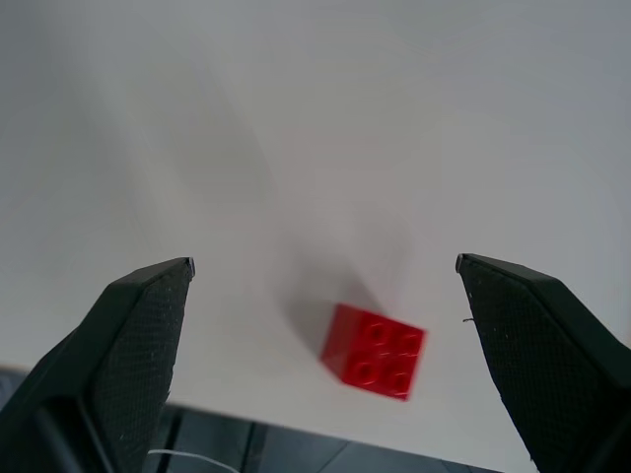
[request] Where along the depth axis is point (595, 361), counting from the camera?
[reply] 0.059 m
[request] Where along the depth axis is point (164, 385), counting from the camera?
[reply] 0.082 m
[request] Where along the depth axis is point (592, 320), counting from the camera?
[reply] 0.065 m
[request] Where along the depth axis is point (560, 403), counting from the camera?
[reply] 0.065 m
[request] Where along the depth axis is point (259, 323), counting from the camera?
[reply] 0.166 m
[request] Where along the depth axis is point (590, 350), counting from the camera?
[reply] 0.060 m
